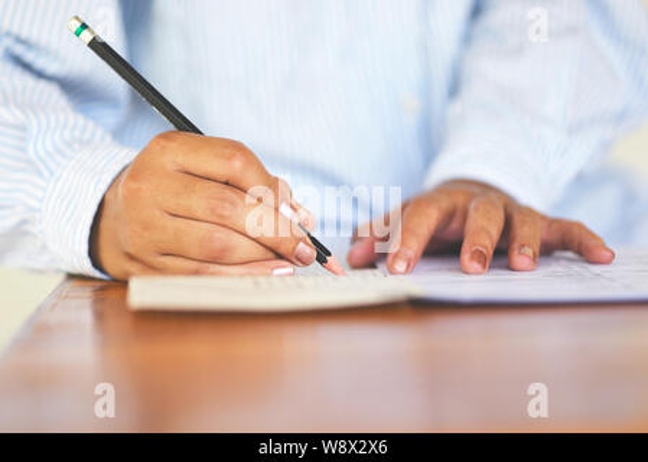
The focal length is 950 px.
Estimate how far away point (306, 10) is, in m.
0.615
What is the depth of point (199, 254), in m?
0.422
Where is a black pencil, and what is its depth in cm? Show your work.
Position in the image: (166, 109)
Edges: (71, 19), (342, 273)
Size in the image = √((342 - 71)² + (273 - 19)²) = 371 px
Actual size ≈ 17.5 cm
Depth = focal length × actual size / size in the image = 950 × 17.5 / 371 = 44.8 cm
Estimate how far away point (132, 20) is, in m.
0.603
